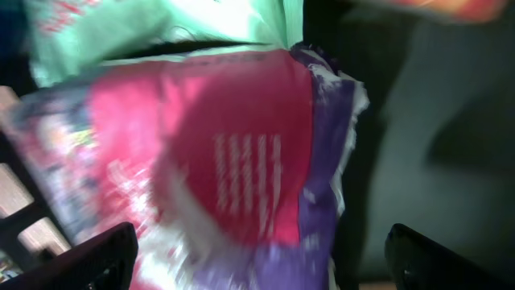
- fingertip advance needed to reach the teal pack @ (86,31): 3.4 centimeters
- Up/down (gripper camera) from the gripper's centerline to the teal pack @ (86,31): up
- the teal pack @ (86,31) lateral offset from jaws: 6.3 centimeters to the left
